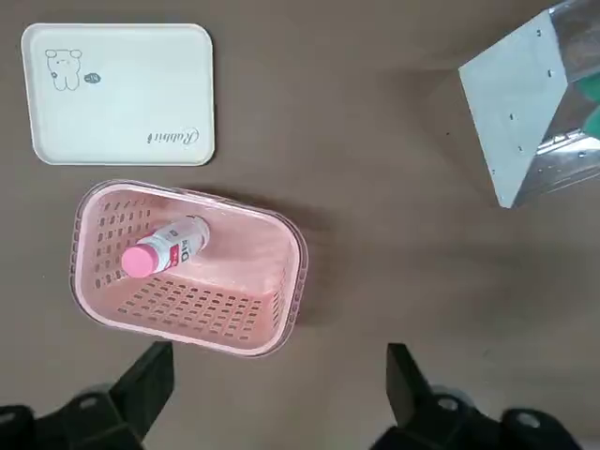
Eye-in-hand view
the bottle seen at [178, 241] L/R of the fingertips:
left
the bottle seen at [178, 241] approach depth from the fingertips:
33 centimetres
